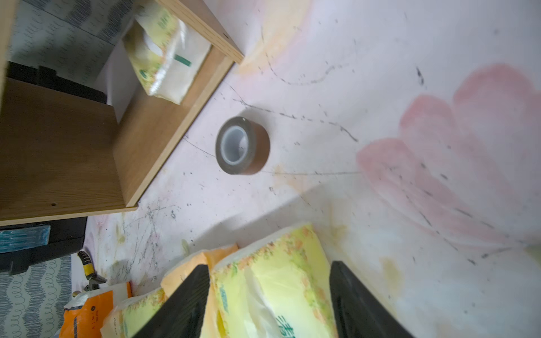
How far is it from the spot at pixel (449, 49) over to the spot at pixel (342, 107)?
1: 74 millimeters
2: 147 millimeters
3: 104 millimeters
1

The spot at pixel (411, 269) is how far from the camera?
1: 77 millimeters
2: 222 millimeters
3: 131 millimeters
3

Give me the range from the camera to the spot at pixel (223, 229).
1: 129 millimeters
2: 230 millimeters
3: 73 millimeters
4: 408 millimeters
2

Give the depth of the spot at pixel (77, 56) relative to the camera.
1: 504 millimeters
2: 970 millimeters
1

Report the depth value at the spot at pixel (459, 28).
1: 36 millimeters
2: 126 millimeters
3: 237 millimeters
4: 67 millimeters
2

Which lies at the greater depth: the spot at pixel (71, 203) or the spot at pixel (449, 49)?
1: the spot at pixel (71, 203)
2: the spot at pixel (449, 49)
1

